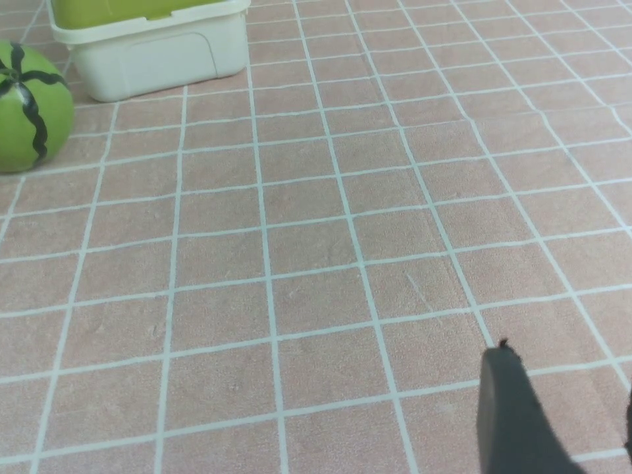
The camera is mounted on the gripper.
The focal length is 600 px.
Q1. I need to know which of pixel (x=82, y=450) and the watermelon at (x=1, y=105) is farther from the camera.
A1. the watermelon at (x=1, y=105)

